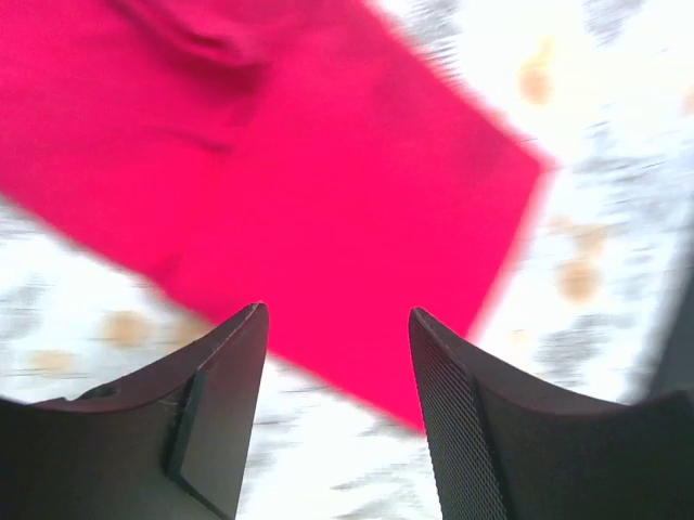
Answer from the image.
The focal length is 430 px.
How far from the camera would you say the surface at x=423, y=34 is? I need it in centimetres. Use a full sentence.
The estimated depth of the surface at x=423, y=34 from the camera is 33 cm.
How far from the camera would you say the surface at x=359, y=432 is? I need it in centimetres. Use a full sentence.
The estimated depth of the surface at x=359, y=432 from the camera is 28 cm.
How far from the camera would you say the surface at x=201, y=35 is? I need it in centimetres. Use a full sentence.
The estimated depth of the surface at x=201, y=35 from the camera is 24 cm.
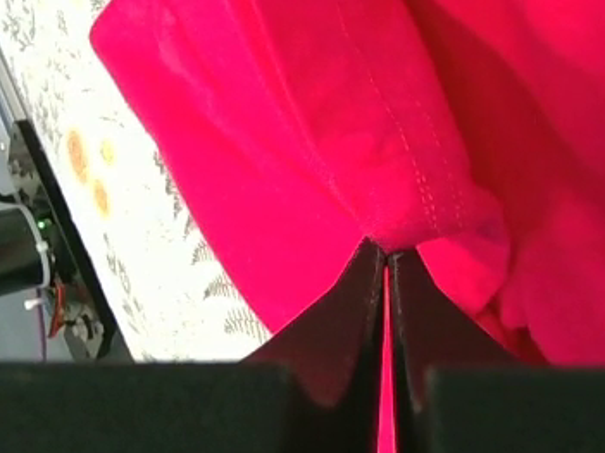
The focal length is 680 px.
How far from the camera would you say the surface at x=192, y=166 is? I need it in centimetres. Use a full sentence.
The estimated depth of the surface at x=192, y=166 from the camera is 29 cm.
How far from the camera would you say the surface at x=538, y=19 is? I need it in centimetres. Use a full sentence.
The estimated depth of the surface at x=538, y=19 from the camera is 15 cm.
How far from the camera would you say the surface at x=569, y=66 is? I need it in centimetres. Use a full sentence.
The estimated depth of the surface at x=569, y=66 from the camera is 14 cm.
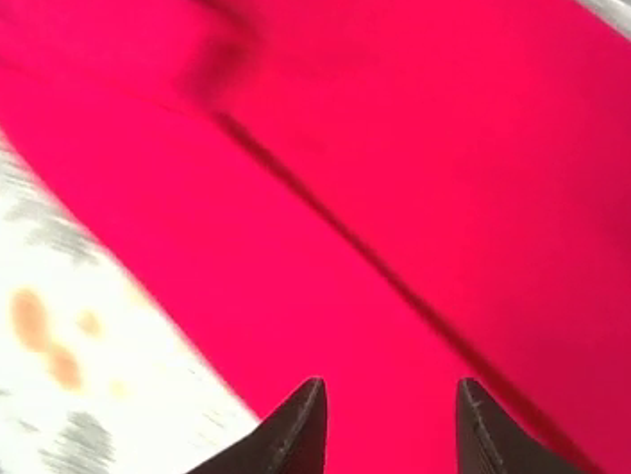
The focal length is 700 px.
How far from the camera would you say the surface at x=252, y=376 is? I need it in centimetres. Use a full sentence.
The estimated depth of the surface at x=252, y=376 from the camera is 33 cm.
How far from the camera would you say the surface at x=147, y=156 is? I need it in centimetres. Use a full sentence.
The estimated depth of the surface at x=147, y=156 from the camera is 35 cm.
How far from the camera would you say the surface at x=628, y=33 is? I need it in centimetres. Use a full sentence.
The estimated depth of the surface at x=628, y=33 from the camera is 23 cm.
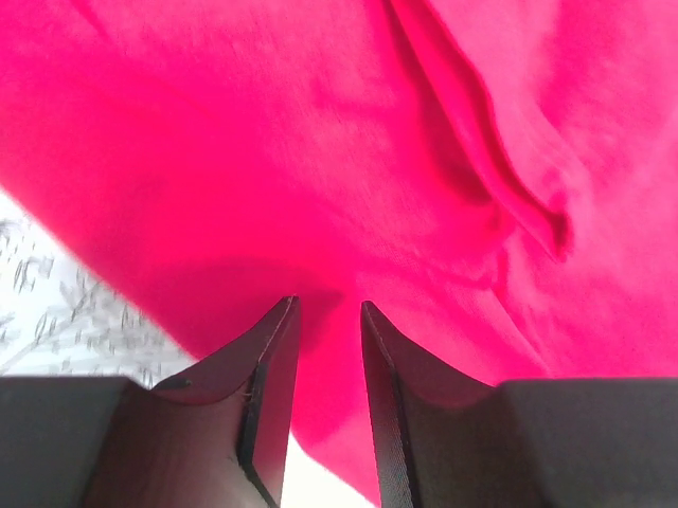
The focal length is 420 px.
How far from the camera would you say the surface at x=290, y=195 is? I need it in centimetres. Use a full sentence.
The estimated depth of the surface at x=290, y=195 from the camera is 15 cm.
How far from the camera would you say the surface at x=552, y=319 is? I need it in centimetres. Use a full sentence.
The estimated depth of the surface at x=552, y=319 from the camera is 19 cm.
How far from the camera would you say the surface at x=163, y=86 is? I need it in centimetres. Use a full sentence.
The estimated depth of the surface at x=163, y=86 from the camera is 13 cm.
